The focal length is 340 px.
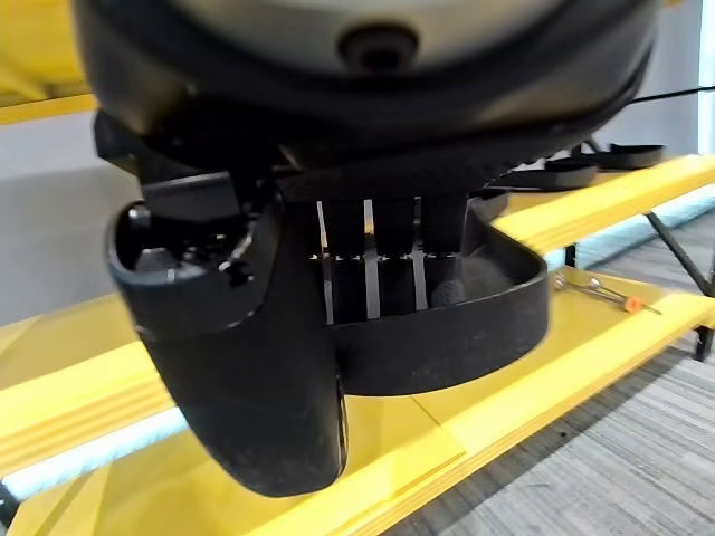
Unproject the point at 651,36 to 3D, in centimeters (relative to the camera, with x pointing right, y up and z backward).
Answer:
(5.1, 4.2, -5.7)

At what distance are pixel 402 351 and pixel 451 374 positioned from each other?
0.051 feet

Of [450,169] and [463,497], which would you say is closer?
[450,169]

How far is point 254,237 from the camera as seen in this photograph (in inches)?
2.47

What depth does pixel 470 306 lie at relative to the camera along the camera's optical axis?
81 mm

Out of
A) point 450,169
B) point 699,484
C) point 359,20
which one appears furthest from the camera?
point 699,484

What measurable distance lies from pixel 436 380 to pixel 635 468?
940mm

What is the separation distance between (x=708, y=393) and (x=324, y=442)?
3.941 feet

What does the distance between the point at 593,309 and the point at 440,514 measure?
0.658 metres

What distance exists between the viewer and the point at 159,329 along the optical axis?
62mm

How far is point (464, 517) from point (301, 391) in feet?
2.577

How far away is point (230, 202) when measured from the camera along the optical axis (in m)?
0.061

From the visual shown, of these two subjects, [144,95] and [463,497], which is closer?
[144,95]

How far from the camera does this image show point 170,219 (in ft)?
0.205

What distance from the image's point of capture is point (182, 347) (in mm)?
63

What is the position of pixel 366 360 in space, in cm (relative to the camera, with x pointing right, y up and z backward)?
(0.3, -2.0, -8.2)

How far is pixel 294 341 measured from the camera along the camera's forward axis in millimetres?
69

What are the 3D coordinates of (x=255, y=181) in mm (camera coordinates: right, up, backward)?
(-18, 18, -61)

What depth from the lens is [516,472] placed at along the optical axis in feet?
2.427

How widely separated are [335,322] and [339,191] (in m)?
0.038

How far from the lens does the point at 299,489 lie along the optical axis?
0.277ft

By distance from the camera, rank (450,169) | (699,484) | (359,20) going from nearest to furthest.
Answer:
(359,20)
(450,169)
(699,484)

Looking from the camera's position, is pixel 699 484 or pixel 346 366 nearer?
pixel 346 366
